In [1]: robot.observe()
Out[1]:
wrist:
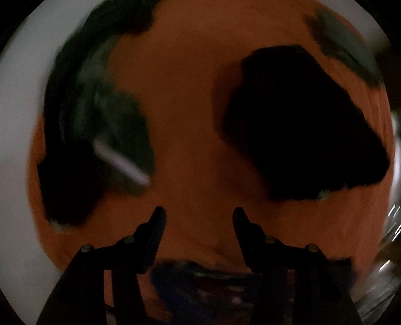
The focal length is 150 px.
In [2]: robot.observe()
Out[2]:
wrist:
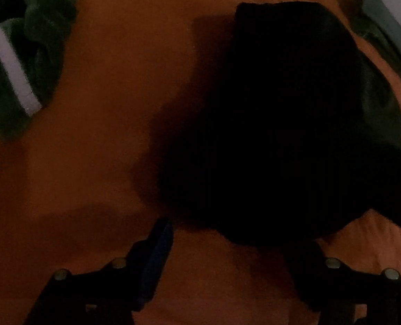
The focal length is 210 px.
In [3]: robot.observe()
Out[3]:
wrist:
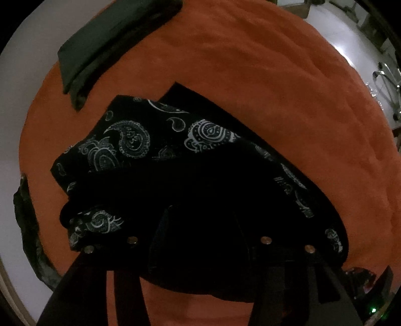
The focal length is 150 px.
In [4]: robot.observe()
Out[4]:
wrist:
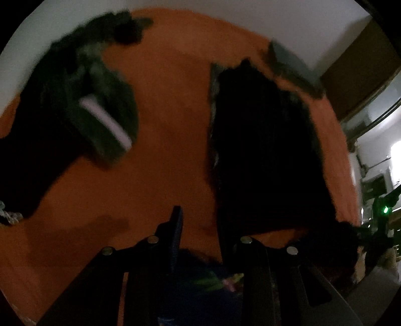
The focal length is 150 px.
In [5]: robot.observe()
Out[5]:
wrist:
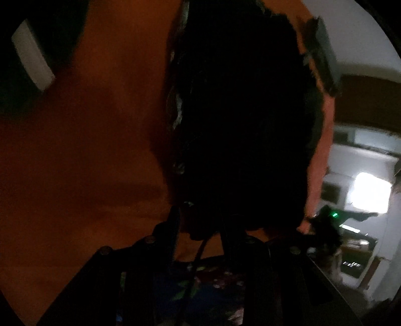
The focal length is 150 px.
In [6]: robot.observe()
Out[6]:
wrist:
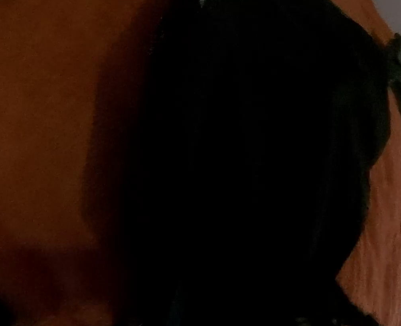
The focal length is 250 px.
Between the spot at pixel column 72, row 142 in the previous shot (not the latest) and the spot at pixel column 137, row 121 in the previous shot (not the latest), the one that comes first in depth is the spot at pixel column 72, row 142 in the previous shot (not the latest).
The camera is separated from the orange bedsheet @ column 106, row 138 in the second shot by 0.17m.
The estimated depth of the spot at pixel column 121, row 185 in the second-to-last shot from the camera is 0.15m.
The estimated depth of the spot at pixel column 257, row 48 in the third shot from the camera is 0.17m.
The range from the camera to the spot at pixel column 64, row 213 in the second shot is 0.15m.
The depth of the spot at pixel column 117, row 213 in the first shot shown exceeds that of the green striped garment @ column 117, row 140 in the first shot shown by 0.05m.
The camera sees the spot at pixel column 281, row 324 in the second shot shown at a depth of 0.17m.
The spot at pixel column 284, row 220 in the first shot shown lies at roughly 0.29m from the camera.
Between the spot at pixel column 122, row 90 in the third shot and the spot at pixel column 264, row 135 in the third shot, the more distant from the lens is the spot at pixel column 122, row 90 in the third shot.
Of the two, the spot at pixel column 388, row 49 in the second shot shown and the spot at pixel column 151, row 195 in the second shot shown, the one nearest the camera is the spot at pixel column 151, row 195 in the second shot shown.
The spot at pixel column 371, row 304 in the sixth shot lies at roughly 0.30m from the camera.
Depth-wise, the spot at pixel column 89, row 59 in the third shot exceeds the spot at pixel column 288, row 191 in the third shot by 0.09m.
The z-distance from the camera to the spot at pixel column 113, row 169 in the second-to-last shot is 0.14m.
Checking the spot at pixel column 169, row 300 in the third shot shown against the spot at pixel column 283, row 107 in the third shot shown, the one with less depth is the spot at pixel column 283, row 107 in the third shot shown.
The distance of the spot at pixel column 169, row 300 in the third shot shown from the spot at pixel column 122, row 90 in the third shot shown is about 0.37m.
